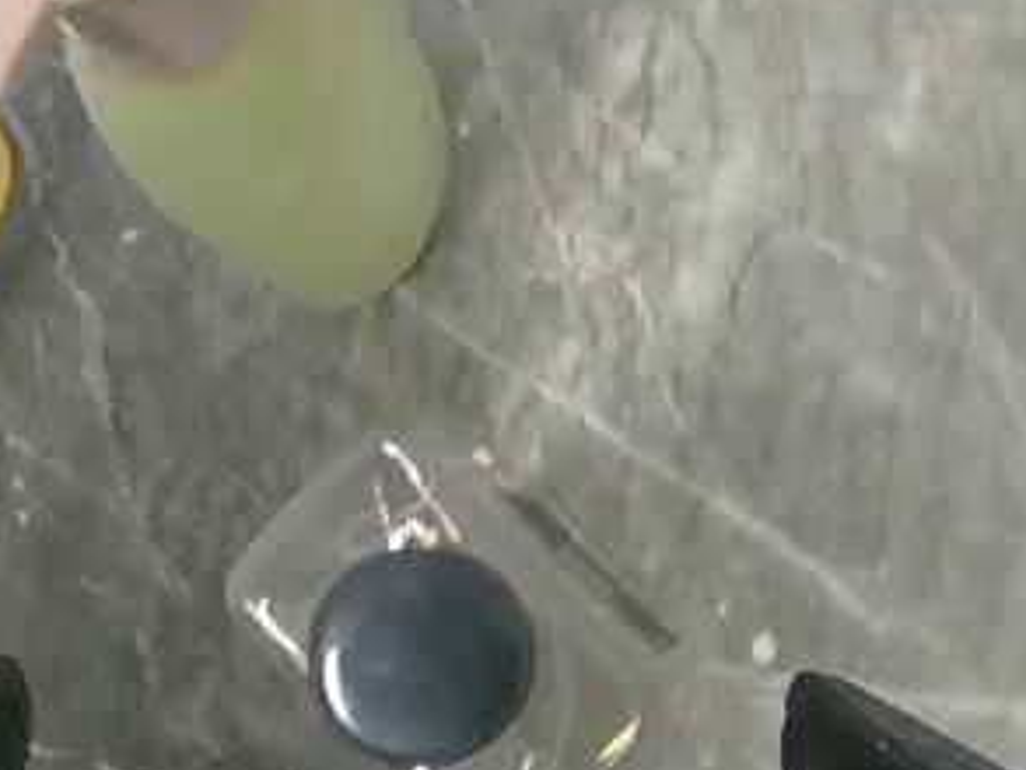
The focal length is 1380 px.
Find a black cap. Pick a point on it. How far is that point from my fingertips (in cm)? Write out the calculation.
Where the fingertips would meet: at (423, 697), depth ≈ 14.9 cm
Black cap: at (421, 638), depth ≈ 21.2 cm
Forward = object depth - fingertip depth = 21.2 - 14.9 = 6.3 cm
Right of the fingertips ≈ 0.0 cm
Down from the fingertips ≈ -0.1 cm
Straight-line distance = sqrt(forward^2 + right^2 + down^2) = sqrt(6.3^2 + 0.0^2 + (-0.1)^2) = 6.3 cm
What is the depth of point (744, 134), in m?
0.383
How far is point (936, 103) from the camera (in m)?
0.372
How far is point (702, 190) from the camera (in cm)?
38.5
